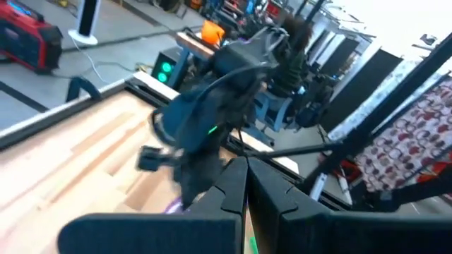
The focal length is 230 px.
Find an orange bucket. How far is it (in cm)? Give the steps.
Pixel: (212, 32)
Edge pixels: (202, 28), (221, 38)
Apparent size = sqrt((221 - 202)^2 + (38 - 28)^2) = 21 px
Actual size ≈ 17.9 cm
Depth = focal length * actual size / apparent size = 230 * 17.9 / 21 = 196.0 cm
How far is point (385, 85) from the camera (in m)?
3.326
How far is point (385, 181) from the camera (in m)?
2.459
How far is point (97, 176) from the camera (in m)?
0.485
